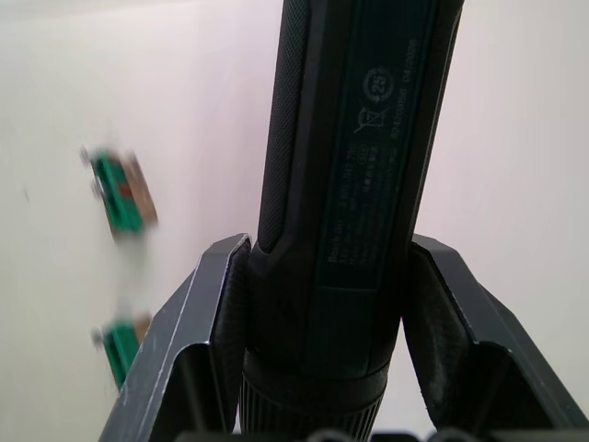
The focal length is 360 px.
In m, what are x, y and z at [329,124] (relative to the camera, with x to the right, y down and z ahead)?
(0.006, -0.017, 0.065)

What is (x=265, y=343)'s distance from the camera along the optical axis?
79mm

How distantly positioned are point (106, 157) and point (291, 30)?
162 millimetres

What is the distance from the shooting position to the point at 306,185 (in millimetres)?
68

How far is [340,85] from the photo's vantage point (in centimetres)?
6.3

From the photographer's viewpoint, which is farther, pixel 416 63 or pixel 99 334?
pixel 99 334

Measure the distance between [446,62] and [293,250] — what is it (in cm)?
4.7

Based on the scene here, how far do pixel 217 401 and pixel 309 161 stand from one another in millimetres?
46

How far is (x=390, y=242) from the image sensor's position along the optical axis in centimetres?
7.1

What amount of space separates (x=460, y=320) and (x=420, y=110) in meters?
0.038

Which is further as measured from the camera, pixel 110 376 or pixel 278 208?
pixel 110 376

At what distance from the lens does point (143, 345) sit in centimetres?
6.2

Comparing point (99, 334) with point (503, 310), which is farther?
point (99, 334)

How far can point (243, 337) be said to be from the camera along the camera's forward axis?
7.8cm

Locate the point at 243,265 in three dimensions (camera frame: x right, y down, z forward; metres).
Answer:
(-0.011, 0.011, 0.080)

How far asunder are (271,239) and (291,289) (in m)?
0.011

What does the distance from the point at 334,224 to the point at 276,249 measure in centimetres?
1.4

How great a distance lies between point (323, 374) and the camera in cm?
7.8

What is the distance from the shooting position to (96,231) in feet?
0.633

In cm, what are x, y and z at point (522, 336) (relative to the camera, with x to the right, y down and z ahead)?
(3.9, 2.1, 6.2)

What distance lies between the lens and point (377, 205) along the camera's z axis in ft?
0.224
